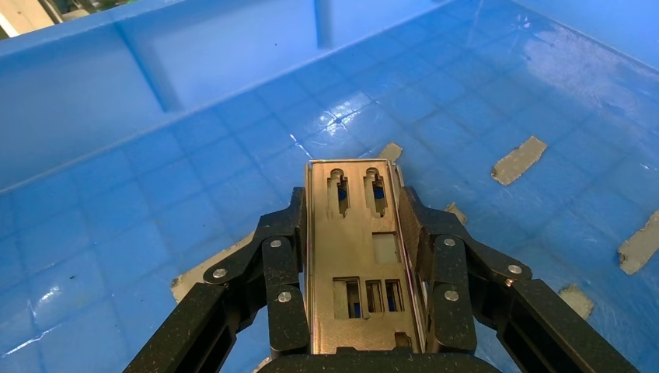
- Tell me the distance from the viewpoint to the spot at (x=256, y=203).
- about 21.3 cm
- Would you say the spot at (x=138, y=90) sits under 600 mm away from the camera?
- yep
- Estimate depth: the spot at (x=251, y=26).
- about 24.3 cm
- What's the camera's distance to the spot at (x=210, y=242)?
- about 19.6 cm
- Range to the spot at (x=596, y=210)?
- about 20.1 cm
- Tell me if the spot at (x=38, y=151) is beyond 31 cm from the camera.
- nope
